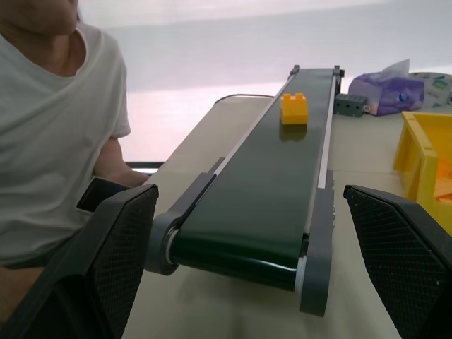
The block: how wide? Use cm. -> To fit around the block, the fingers should spread 3.2 cm.
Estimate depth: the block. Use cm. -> Relative to the camera, the block sits at a depth of 34.4 cm.
